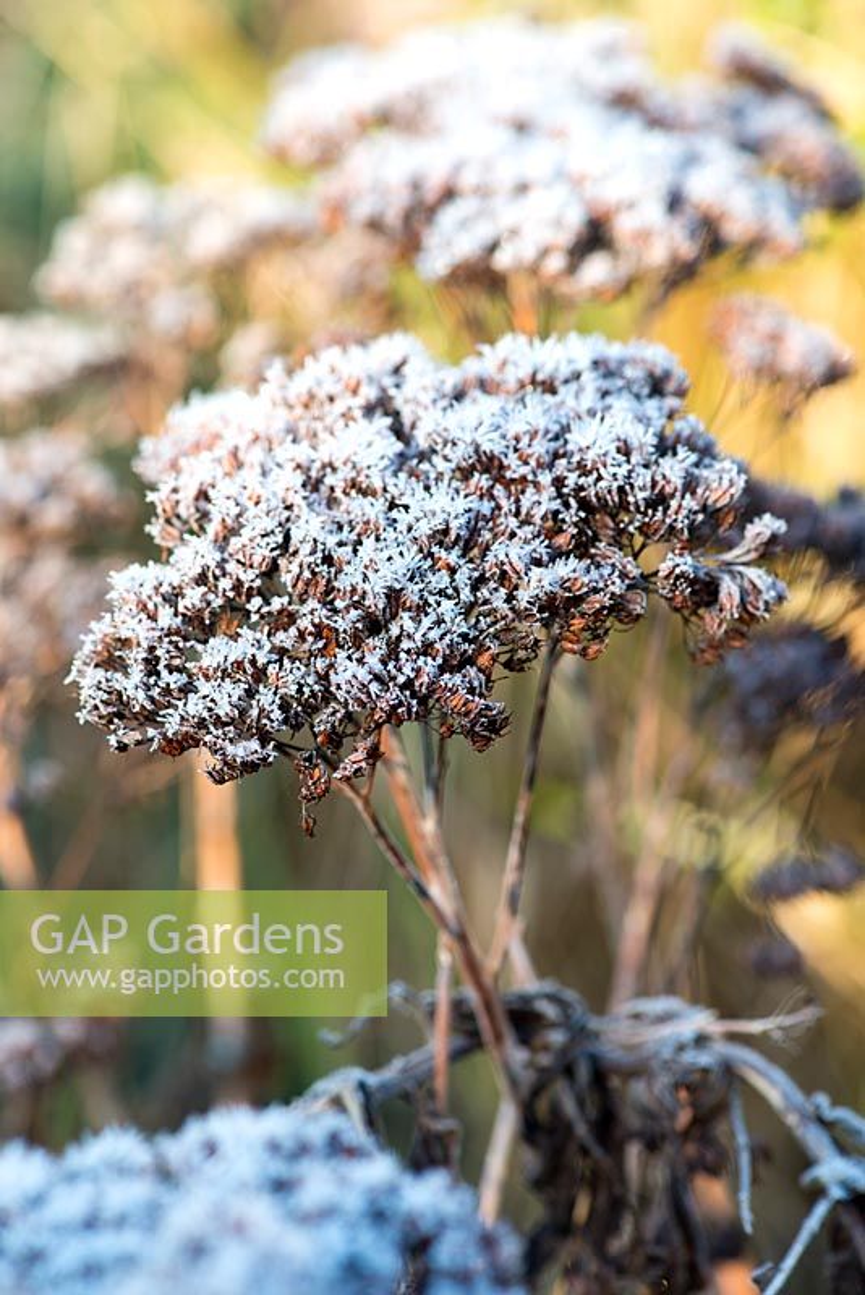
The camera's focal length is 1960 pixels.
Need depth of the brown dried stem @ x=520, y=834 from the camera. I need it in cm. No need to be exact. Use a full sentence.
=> The camera is separated from the brown dried stem @ x=520, y=834 by 30 cm.
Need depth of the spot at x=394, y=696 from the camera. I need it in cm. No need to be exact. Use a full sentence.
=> The camera is separated from the spot at x=394, y=696 by 26 cm.
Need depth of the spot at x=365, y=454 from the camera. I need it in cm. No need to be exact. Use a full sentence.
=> The camera is separated from the spot at x=365, y=454 by 27 cm.
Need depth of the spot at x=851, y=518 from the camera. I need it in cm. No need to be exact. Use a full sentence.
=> The camera is separated from the spot at x=851, y=518 by 35 cm.
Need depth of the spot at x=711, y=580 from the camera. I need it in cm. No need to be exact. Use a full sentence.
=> The camera is separated from the spot at x=711, y=580 by 28 cm.
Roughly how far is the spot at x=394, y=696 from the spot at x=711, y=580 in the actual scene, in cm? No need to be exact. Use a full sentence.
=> Taking depth into account, the spot at x=394, y=696 and the spot at x=711, y=580 are 5 cm apart.
